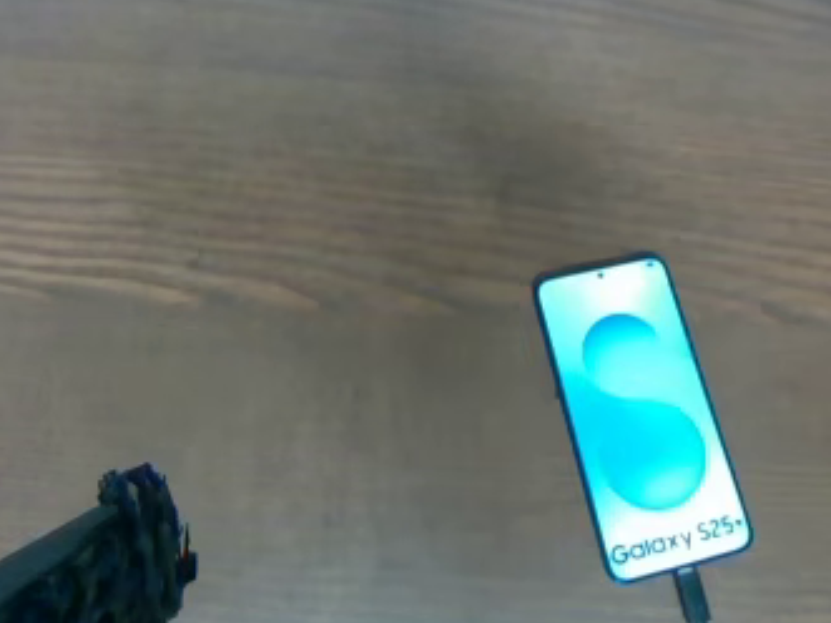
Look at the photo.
In the photo, the phone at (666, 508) is found to the right of the gripper.
By my estimate, the phone is 15.8 inches from the camera.
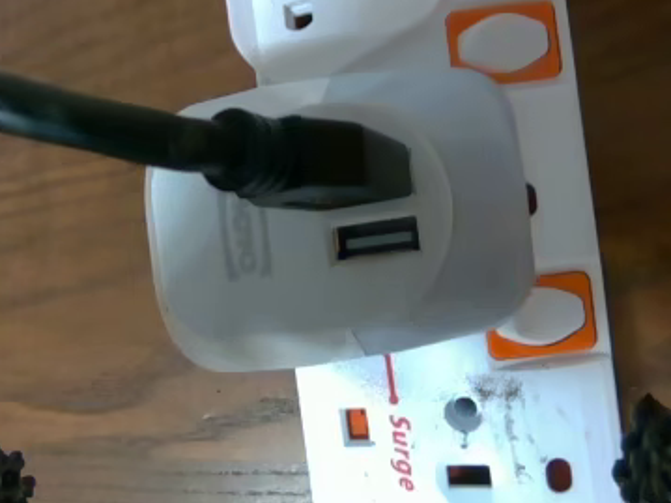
In the photo, the power strip is found to the right of the gripper.
By my estimate, the white adapter at (294, 288) is 3.9 inches from the camera.
